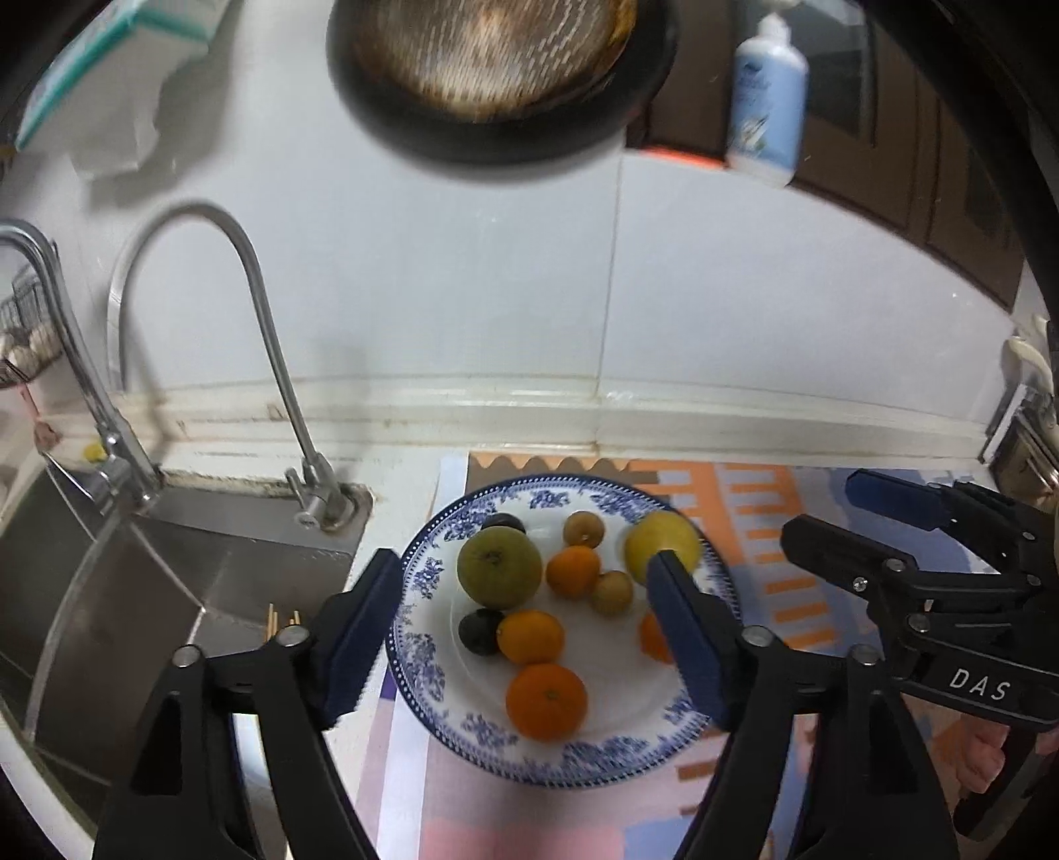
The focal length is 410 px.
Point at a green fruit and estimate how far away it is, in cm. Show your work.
Position in the image: (498, 571)
Endpoints: (470, 538), (530, 598)
Size in the image = √((530 − 470)² + (598 − 538)²) = 85 px
Physical size ≈ 4.8 cm
Depth = focal length × physical size / size in the image = 410 × 4.8 / 85 = 23.2 cm
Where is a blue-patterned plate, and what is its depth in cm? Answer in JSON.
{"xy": [424, 669], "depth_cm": 19.5}
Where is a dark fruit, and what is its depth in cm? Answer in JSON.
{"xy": [480, 630], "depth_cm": 20.4}
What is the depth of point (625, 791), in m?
0.148
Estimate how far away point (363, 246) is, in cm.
25.9
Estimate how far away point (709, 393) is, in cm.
33.6
